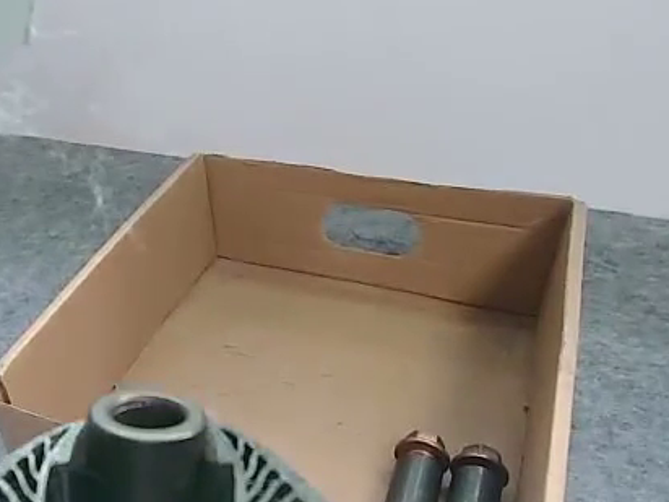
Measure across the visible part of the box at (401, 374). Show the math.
Actual size ≈ 18.9 cm
Endpoints: (110, 240), (567, 451)
Apparent size = √((567 − 110)² + (451 − 240)²) = 503 px
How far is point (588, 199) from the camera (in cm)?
43.3
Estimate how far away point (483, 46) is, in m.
0.40
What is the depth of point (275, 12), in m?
0.43
